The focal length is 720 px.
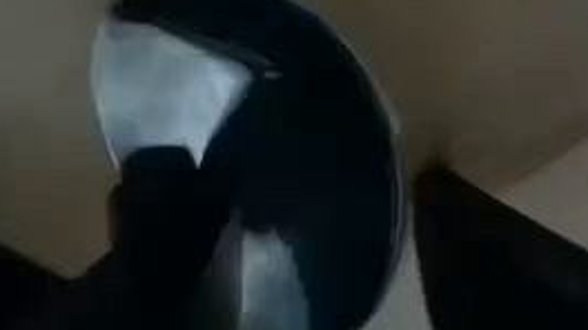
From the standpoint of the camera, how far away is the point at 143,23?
8.8cm

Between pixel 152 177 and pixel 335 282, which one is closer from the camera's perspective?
pixel 152 177

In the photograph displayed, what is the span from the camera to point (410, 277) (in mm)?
125

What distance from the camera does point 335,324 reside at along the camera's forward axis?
0.132 m

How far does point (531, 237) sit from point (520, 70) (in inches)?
1.13

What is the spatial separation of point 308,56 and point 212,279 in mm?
31

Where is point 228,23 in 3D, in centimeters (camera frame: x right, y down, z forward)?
(-0.8, -1.8, 9.0)

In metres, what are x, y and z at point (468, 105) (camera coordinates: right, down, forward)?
(0.025, -0.009, 0.104)

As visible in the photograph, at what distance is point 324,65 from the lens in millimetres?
95

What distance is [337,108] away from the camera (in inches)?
3.91

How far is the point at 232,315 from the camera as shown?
0.338ft

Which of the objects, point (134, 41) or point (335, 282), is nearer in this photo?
point (134, 41)

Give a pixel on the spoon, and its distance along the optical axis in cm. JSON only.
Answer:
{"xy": [246, 172], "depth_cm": 10.8}

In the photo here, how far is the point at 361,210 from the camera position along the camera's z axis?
4.48 inches

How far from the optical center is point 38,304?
0.382 feet

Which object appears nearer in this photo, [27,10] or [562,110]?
[27,10]

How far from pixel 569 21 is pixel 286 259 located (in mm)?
57
